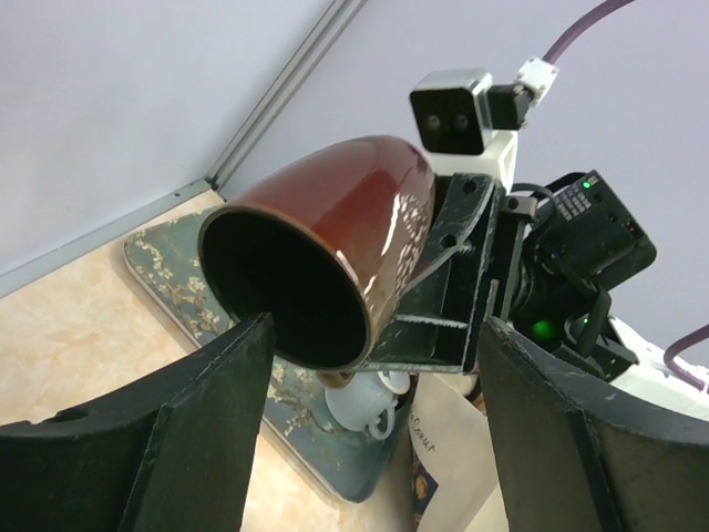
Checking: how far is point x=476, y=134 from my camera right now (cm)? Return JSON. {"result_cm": 25.5}
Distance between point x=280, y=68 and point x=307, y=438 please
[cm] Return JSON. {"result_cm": 53.9}
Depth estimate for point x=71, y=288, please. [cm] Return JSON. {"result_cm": 52.8}
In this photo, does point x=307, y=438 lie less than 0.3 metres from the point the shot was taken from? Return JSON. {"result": false}
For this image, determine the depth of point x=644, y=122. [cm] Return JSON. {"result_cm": 64.2}
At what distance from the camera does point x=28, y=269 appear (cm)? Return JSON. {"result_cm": 50.9}
